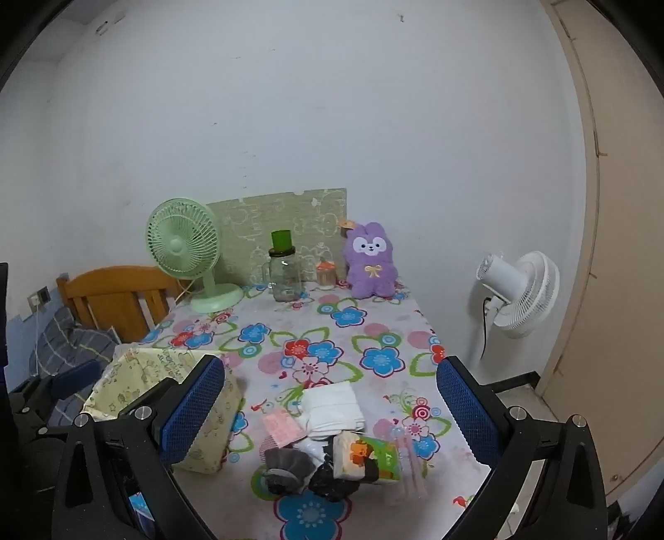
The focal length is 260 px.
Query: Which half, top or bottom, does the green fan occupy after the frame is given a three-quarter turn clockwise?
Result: bottom
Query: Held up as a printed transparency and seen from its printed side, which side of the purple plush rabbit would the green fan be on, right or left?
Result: left
